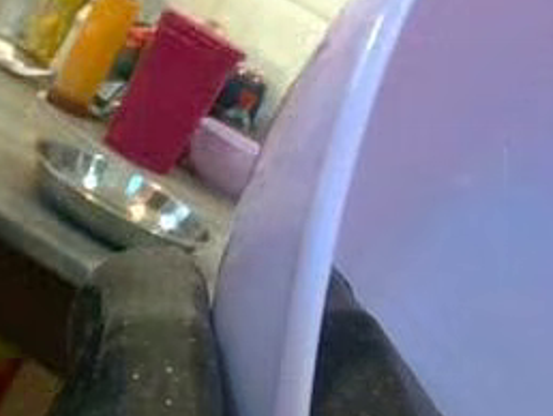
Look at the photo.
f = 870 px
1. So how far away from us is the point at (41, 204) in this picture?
60.9 cm
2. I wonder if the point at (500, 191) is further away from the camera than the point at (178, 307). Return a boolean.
true
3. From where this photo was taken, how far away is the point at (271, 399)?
6.5 cm
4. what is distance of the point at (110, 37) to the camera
96.1 cm
